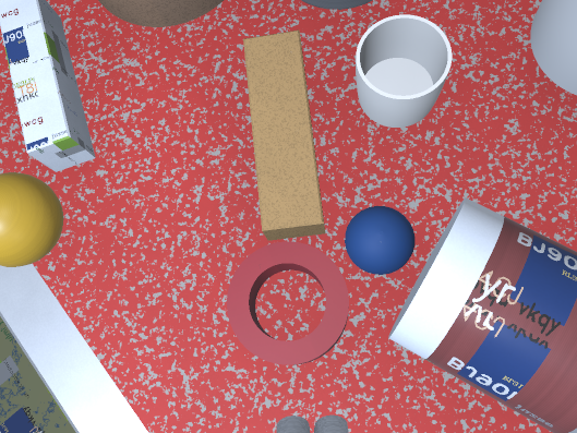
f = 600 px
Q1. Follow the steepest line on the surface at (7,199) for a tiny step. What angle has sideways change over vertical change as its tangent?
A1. 67 degrees

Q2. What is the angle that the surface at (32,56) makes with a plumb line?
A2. 90 degrees

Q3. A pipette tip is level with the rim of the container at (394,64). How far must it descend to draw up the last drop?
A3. 0.032 m

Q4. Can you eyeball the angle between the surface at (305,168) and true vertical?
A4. 90 degrees

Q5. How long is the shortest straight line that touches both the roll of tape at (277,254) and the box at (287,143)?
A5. 0.005 m

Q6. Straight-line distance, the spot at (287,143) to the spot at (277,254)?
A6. 0.049 m

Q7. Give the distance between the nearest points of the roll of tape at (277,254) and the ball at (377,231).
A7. 0.007 m

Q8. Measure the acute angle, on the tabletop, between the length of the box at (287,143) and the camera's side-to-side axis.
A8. 84 degrees

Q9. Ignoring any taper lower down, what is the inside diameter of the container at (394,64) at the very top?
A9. 0.036 m

